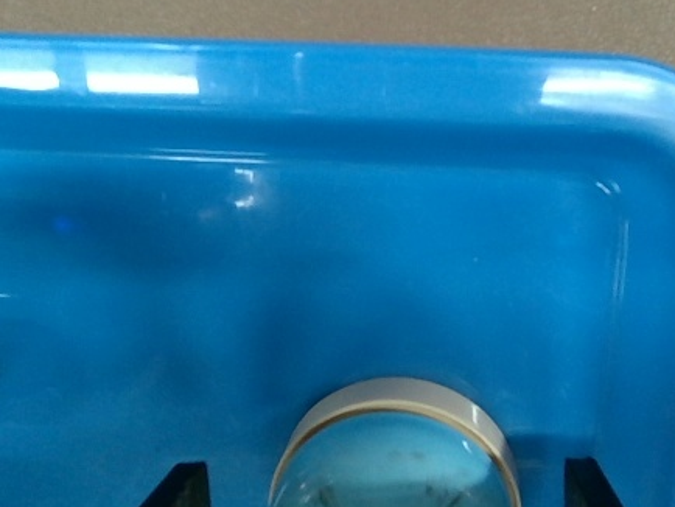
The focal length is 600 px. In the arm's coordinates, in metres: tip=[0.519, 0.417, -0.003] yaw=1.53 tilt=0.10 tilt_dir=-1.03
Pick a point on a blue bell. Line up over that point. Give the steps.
Blue bell: at (394, 496)
Spot straight below the gripper: (387, 470)
Gap right in the picture ≈ 0.006 m
Gap up in the picture ≈ 0.014 m (as if seen from straight overhead; perspective puts the point's pixel below the landing spot)
Picture right, in the arm's axes = (cos(yaw), sin(yaw)) = (cos(1.53), sin(1.53)) = (0.041, 0.999)
Picture up, in the arm's axes = (-sin(yaw), cos(yaw)) = (-0.999, 0.041)
Move = gap right * picture right + gap up * picture up = 0.006 * (0.041, 0.999) + 0.014 * (-0.999, 0.041) = (-0.014, 0.007) m
Goal = tip + move = (0.519, 0.417) + (-0.014, 0.007) = (0.505, 0.424) m
Length of the move = sqrt((-0.014)^2 + 0.007^2) = 0.016 m
Lined up already (within 0.02 m)? 0.016 < 0.02, so yes
